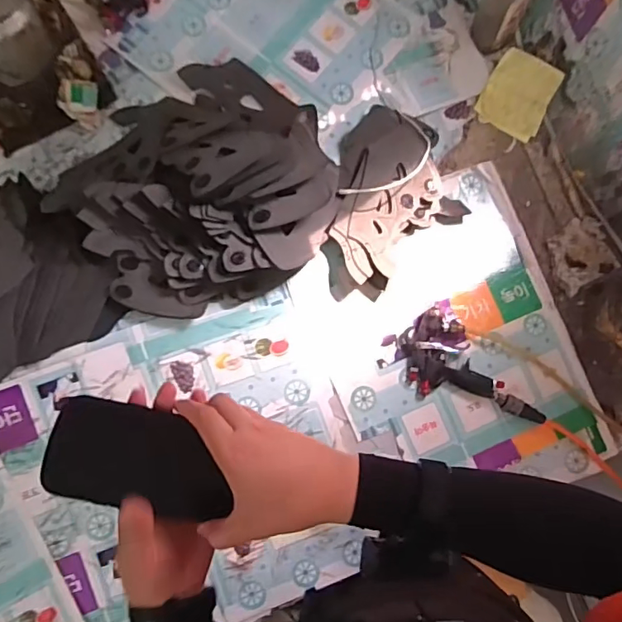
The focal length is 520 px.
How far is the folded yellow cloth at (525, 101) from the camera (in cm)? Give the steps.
Edge pixels: (537, 57), (500, 131)
Actual size ≈ 14.4 cm
Apparent size = √((537 − 500)² + (131 − 57)²) = 83 px
Depth = focal length × actual size ÷ apparent size = 520 × 14.4 ÷ 83 = 90.2 cm
